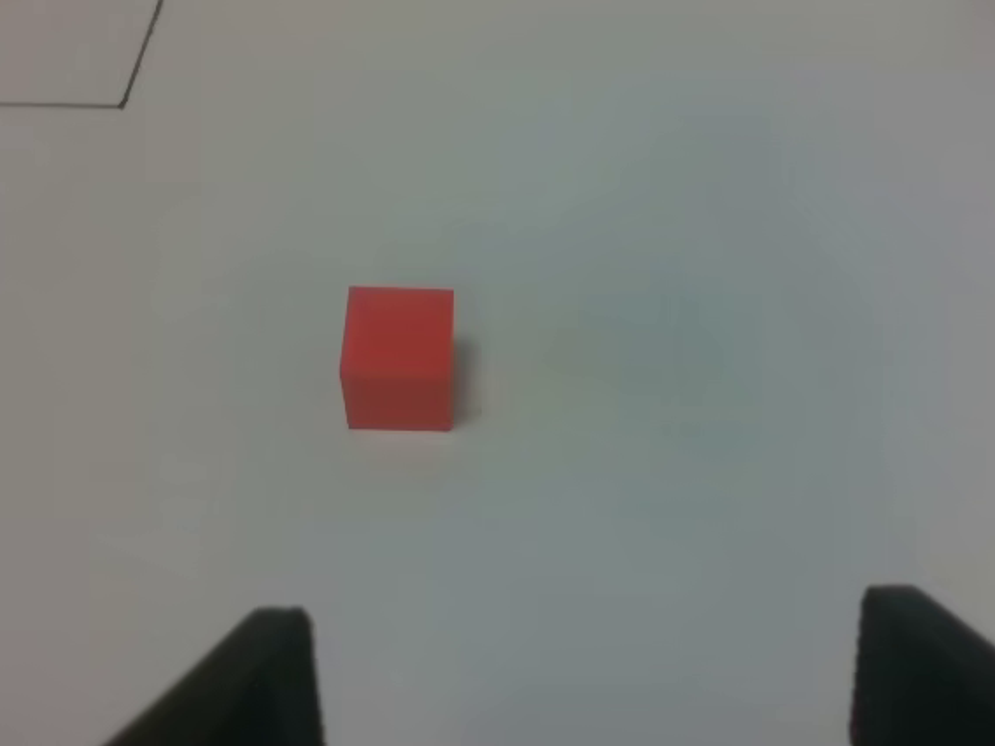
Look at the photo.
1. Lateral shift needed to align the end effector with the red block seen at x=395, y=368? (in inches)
About 1.9 in left.
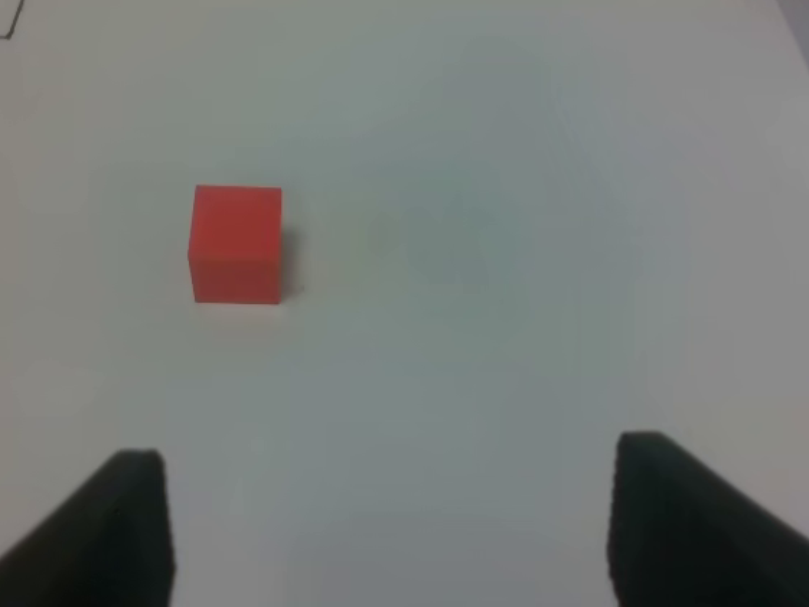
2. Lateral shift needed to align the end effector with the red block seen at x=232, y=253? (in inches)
About 1.9 in left.
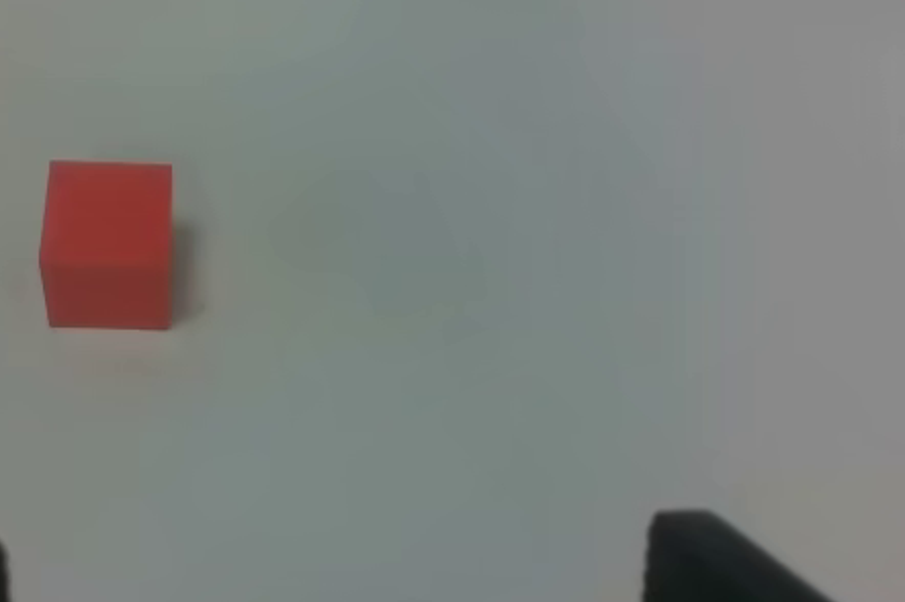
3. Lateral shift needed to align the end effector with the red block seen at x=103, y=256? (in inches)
About 1.9 in left.
